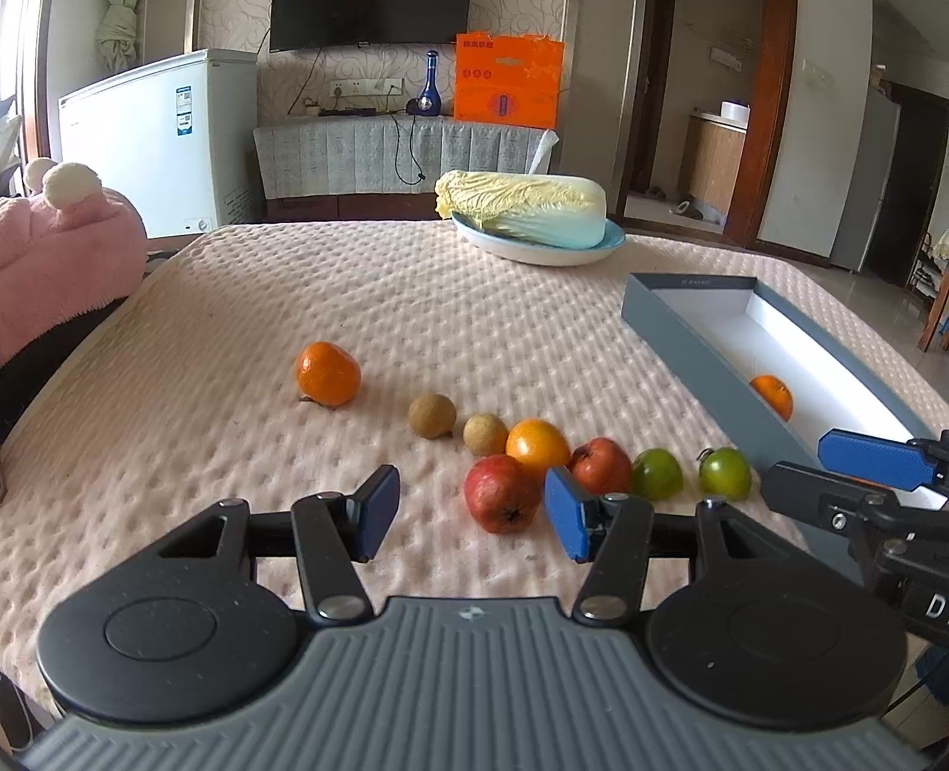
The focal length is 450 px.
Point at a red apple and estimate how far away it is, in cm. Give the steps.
Location: (502, 493)
Edges: (474, 518), (528, 472)
Size in pixels = √((528 - 474)² + (518 - 472)²) = 71 px
True size ≈ 3.1 cm
Distance from the camera = focal length × true size / size in pixels = 450 × 3.1 / 71 = 19.6 cm
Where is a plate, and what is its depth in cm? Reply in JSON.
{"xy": [515, 250], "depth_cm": 42.8}
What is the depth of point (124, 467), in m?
0.19
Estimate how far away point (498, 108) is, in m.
1.51
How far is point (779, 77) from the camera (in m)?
1.66
